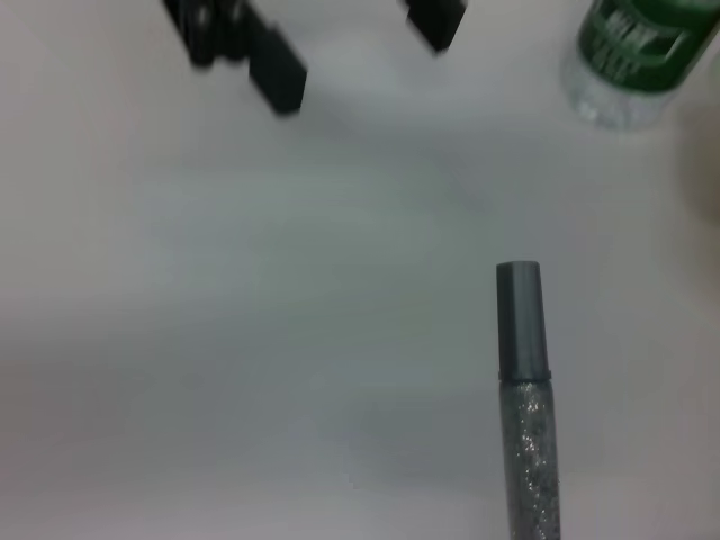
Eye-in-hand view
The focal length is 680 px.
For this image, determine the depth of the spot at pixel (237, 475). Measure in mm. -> I'd estimate 264 mm.
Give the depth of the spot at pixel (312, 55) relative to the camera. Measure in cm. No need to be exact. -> Roughly 37 cm.
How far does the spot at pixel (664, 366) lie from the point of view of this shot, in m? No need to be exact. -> I'd estimate 0.30 m.
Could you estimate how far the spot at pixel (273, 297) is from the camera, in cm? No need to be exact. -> It's about 30 cm away.
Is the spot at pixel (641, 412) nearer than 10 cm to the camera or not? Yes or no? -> No.
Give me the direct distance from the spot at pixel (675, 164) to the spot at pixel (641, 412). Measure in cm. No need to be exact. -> roughly 14 cm
